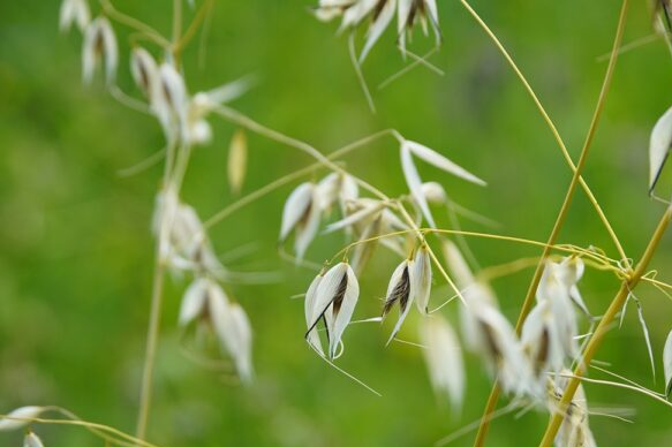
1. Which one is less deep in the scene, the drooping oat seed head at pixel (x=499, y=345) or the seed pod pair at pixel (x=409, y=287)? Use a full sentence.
The drooping oat seed head at pixel (x=499, y=345) and the seed pod pair at pixel (x=409, y=287) differ in depth, and the closer of them is the drooping oat seed head.
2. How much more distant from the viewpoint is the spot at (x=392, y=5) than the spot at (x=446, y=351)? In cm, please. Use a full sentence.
From the camera, the spot at (x=392, y=5) is more distant than the spot at (x=446, y=351) by 6.2 centimeters.
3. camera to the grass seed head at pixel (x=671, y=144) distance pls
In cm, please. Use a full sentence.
Measured from the camera, the grass seed head at pixel (x=671, y=144) is 32.4 centimeters away.
